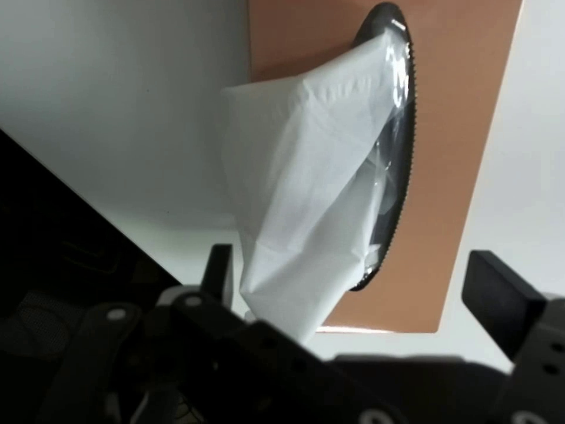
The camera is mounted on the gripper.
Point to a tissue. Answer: x=309, y=170
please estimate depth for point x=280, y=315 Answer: About 175 mm.
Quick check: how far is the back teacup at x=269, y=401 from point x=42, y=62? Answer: This photo doesn't show any back teacup.
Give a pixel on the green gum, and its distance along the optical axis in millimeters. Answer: I don't see the green gum anywhere in the frame.
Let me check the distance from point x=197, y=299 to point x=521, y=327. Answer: About 94 mm.
